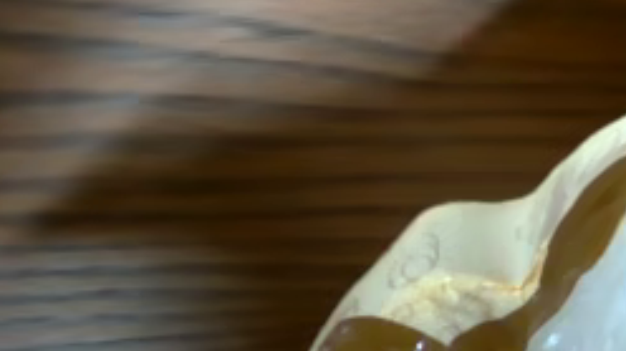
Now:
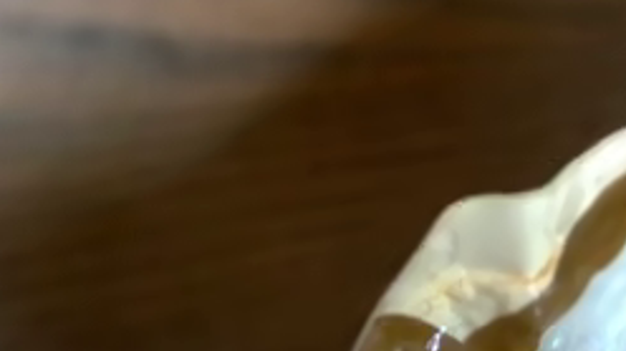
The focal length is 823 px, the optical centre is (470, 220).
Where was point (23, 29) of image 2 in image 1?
out of view
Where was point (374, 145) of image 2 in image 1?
out of view
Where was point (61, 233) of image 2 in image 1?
[349, 159]
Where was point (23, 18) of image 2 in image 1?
out of view
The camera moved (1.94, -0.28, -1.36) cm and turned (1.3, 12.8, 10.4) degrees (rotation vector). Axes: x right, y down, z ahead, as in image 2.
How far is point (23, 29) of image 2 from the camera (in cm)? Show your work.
Same point in image 1: out of view, so can't triangulate
Depth by eye ≈ 12.4 cm
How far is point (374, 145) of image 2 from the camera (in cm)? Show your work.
Same point in image 1: out of view, so can't triangulate
Depth by eye ≈ 17.3 cm
